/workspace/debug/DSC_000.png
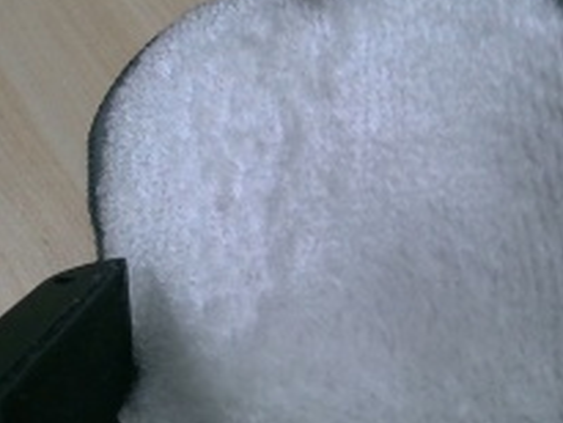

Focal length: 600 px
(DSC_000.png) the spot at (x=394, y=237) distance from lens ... 9.0 centimetres
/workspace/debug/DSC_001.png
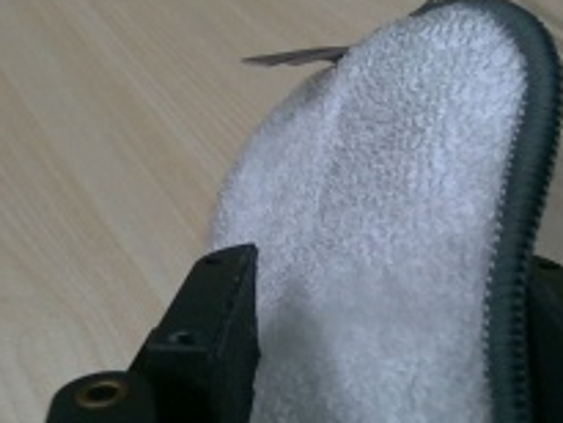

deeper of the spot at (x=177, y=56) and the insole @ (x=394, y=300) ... The spot at (x=177, y=56)
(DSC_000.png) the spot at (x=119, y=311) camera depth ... 8.7 centimetres
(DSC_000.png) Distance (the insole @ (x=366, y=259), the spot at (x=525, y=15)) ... 4.9 centimetres
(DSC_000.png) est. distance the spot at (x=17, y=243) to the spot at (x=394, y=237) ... 8.1 centimetres
